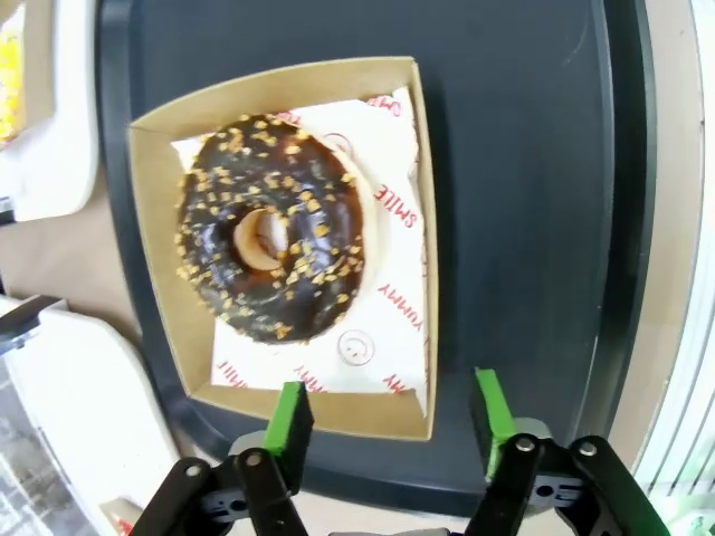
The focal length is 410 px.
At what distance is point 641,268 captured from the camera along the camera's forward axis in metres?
0.134

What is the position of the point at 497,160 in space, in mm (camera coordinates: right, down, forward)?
(56, -45, 150)

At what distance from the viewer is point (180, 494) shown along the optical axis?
85 mm

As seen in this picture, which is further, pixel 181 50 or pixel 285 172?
pixel 181 50

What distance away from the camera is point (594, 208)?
0.143 m

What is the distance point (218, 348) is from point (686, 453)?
0.889ft

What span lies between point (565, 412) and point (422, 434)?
0.241ft

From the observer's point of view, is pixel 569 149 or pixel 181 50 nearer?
pixel 569 149

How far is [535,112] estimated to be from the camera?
5.49 inches

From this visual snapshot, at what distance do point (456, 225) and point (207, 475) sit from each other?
13.0 centimetres

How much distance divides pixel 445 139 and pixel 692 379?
0.167 metres

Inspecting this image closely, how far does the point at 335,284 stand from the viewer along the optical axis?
15.1cm

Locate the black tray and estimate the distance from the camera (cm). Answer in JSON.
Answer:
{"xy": [525, 168], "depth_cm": 14.8}

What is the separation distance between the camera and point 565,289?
0.157m

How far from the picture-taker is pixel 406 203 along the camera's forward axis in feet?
0.520

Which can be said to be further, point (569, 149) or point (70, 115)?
point (70, 115)

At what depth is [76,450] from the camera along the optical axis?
1.214ft

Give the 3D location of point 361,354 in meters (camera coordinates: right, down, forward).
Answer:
(0.002, 0.038, 0.188)
